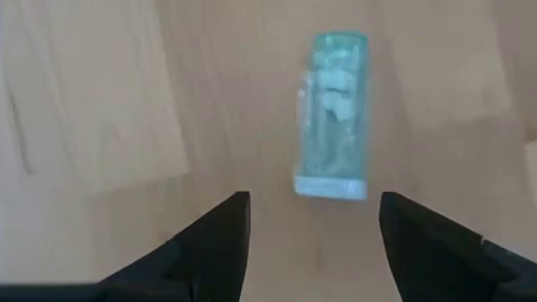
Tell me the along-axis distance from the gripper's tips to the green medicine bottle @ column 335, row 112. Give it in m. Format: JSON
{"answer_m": 0.043}

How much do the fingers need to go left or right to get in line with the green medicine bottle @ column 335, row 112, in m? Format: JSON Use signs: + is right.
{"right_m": 0.008}

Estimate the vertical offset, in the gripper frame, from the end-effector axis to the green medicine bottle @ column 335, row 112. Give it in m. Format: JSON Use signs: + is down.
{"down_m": -0.017}

